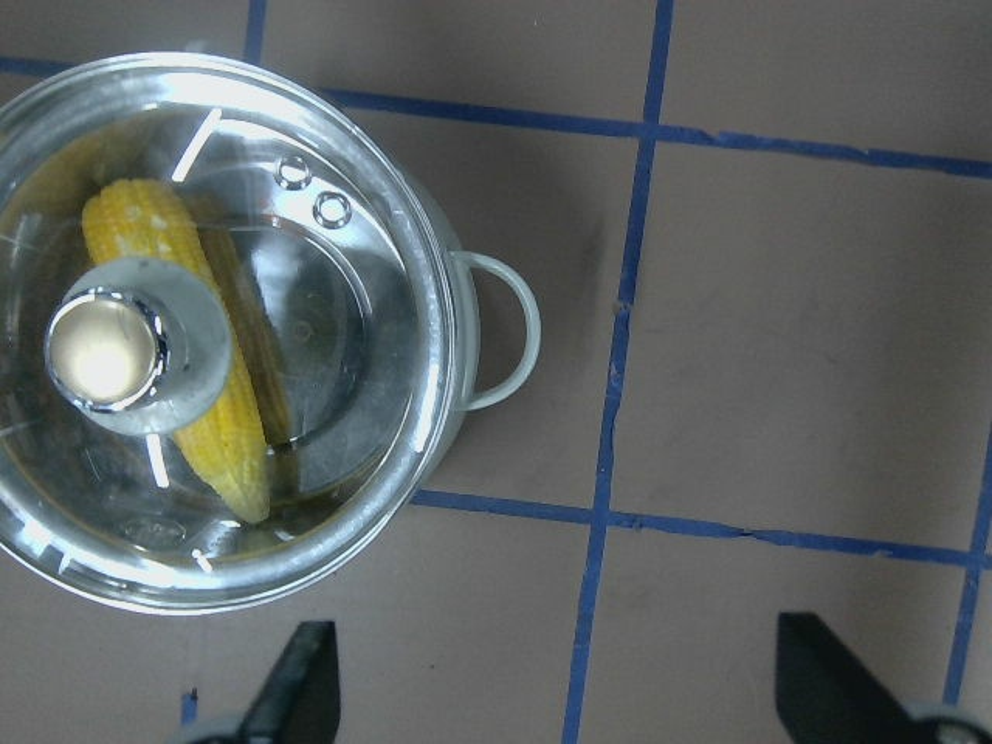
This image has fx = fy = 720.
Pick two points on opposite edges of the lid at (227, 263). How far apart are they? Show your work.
Actual size ≈ 23.4 cm
Edges: (227, 61), (227, 606)
Size in pixels = 606 - 61 = 545 px
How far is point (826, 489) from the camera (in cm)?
44.4
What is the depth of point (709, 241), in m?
0.432
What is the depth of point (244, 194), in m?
0.383
